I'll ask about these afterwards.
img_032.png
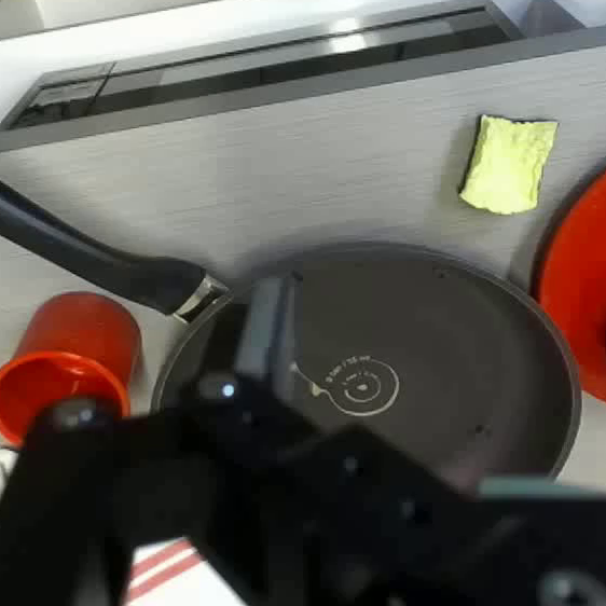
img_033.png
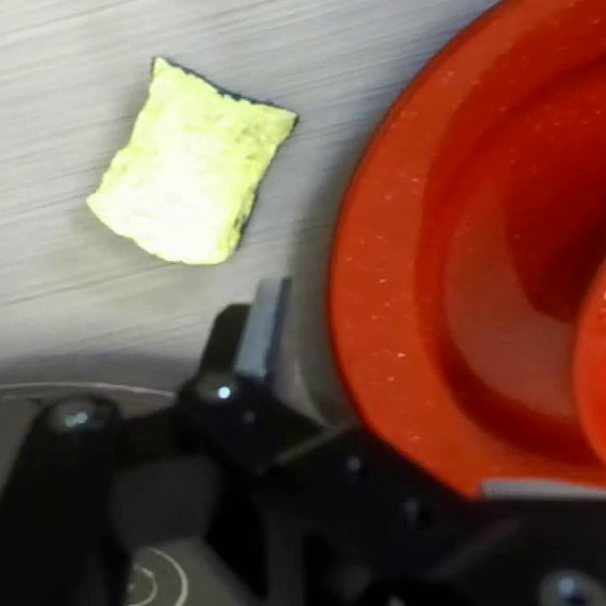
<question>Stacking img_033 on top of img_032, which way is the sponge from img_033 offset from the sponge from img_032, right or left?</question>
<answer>left</answer>
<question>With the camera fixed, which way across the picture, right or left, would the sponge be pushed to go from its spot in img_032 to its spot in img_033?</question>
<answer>left</answer>
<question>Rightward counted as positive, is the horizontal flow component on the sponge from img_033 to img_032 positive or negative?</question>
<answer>positive</answer>
